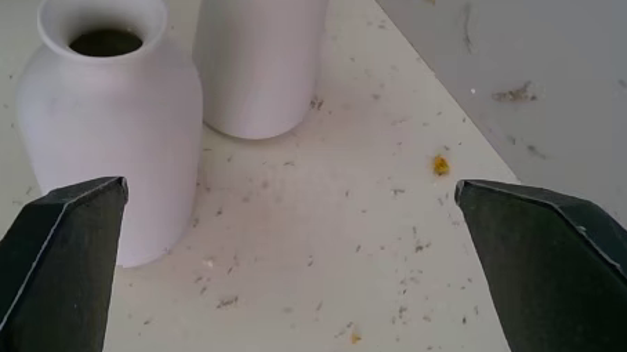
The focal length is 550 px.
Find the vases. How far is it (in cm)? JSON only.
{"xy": [109, 112], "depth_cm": 20.0}
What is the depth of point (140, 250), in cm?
27.5
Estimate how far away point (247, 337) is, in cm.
27.4
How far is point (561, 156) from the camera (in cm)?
37.4
